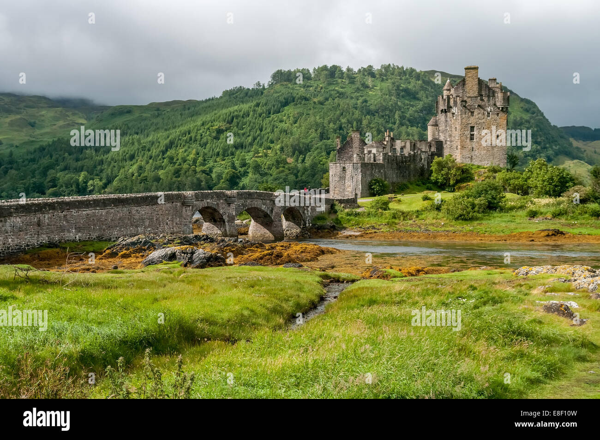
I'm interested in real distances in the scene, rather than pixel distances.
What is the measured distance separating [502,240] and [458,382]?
46.1 m

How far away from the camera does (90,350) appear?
40.9 ft

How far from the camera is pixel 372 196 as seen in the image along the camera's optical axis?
76.6 metres

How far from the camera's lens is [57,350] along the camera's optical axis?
11.7 meters

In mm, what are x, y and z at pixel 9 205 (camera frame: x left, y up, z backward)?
(19078, 939, -34219)

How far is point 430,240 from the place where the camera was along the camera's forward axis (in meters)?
55.6

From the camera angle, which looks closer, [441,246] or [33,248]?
[33,248]

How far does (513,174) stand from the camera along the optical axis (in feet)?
237

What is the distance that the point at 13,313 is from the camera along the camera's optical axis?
13.9 m

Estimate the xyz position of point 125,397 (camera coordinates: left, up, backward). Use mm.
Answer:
(2923, -2981, -8742)

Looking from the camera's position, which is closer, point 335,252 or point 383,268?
point 383,268

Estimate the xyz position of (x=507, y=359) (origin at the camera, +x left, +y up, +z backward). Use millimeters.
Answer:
(-5539, -3742, -13945)

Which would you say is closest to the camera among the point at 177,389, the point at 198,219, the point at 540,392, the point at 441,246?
the point at 177,389

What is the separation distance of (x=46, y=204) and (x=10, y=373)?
29950 mm

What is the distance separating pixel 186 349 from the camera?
1439 cm

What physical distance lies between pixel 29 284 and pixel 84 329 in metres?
5.78

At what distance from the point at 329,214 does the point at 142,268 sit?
4138cm

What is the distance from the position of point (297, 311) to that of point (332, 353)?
28.7ft

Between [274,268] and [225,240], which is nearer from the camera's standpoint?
[274,268]

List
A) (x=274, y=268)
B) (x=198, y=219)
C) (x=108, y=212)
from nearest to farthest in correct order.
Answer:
(x=274, y=268) → (x=108, y=212) → (x=198, y=219)

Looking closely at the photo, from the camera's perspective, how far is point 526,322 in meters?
17.2

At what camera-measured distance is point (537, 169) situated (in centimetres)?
7088
